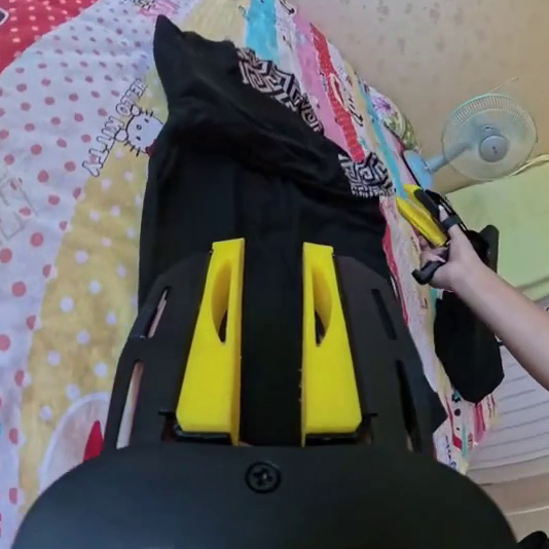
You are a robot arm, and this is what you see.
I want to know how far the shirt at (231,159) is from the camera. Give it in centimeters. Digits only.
31.1
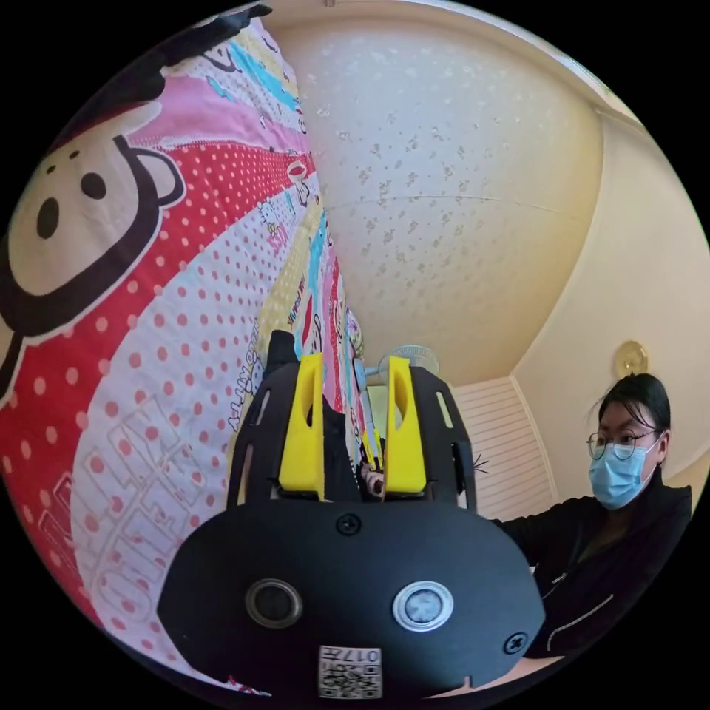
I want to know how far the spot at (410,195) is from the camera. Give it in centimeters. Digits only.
100.4
